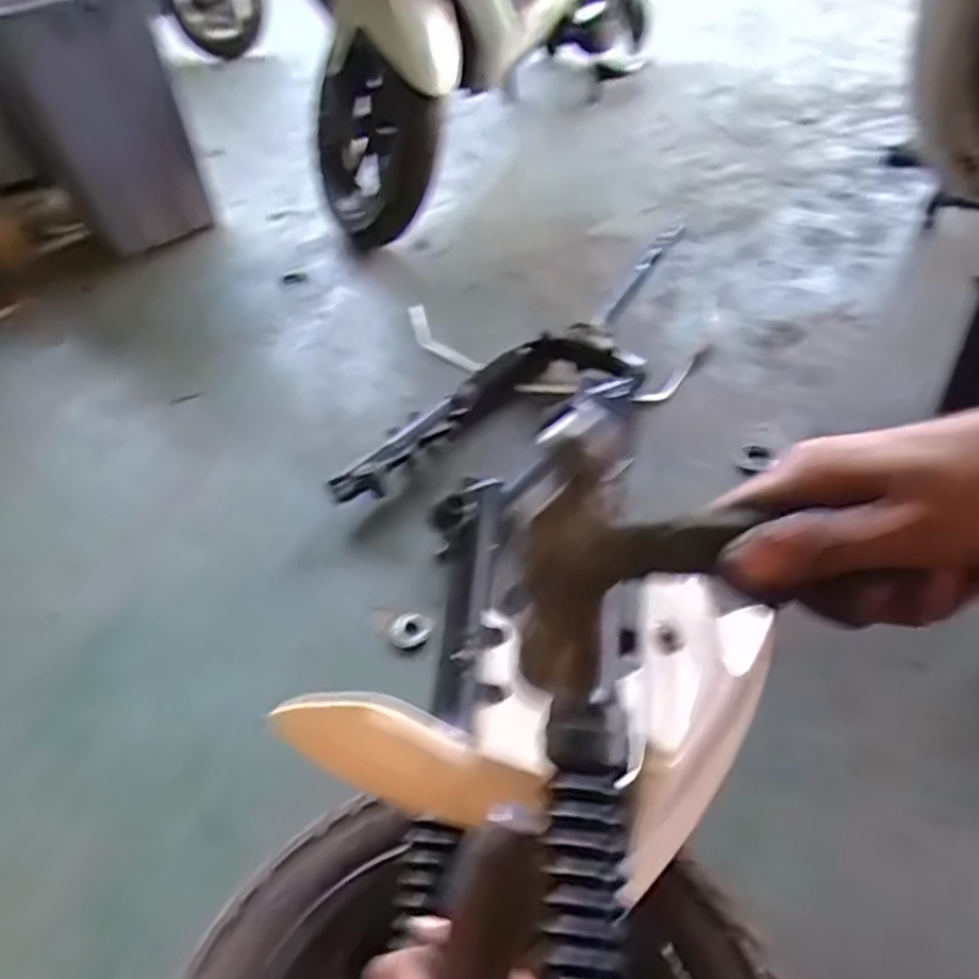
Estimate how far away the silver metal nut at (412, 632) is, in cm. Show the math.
Edges: (386, 632), (432, 632)
Physical size ≈ 5.2 cm
Size in the image = 432 − 386 = 46 px
Focal length ≈ 720 px
Depth = focal length × physical size ÷ size in the image = 720 × 5.2 ÷ 46 = 81.4 cm
